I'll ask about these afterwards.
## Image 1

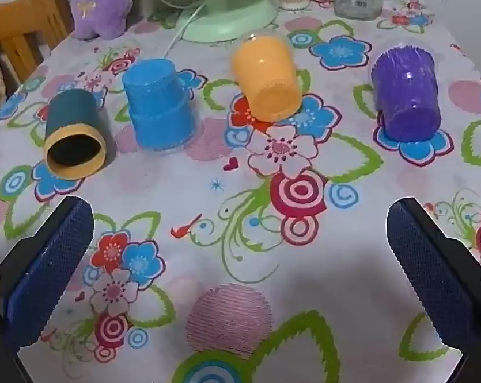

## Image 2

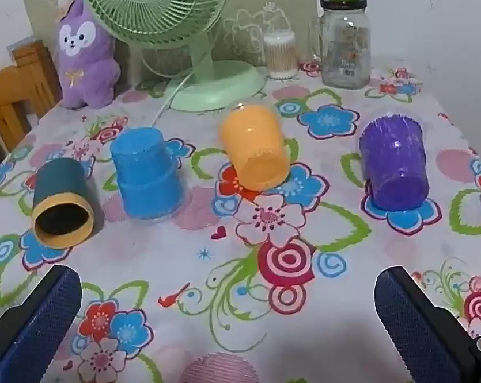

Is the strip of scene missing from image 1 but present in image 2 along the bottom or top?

Top.

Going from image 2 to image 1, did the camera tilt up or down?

Down.

